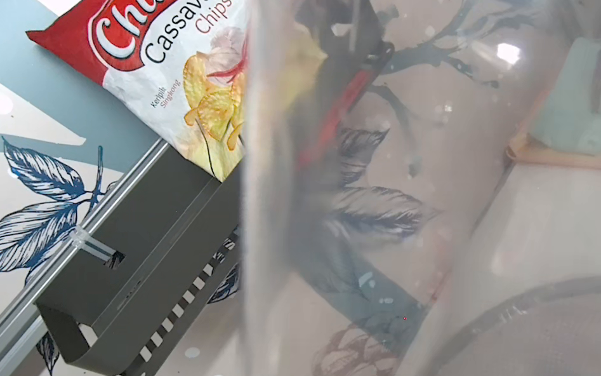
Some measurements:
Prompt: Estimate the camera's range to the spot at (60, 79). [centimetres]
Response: Around 52.0cm.

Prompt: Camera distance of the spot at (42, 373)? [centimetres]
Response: About 52.0cm from the camera.

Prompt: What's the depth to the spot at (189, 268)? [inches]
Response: 15.5in.

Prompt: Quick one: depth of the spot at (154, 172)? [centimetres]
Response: Estimated at 48.7cm.

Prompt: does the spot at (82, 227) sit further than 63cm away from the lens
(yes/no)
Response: No.

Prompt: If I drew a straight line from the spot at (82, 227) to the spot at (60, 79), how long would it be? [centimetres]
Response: They're about 14.8cm apart.

